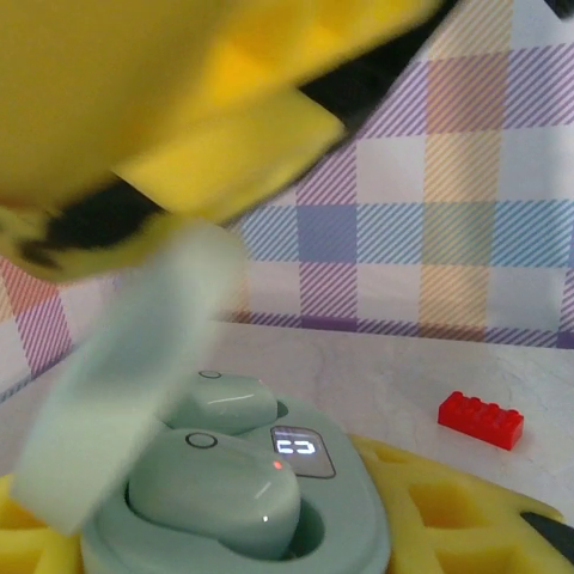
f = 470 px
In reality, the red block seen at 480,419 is 33 mm wide.
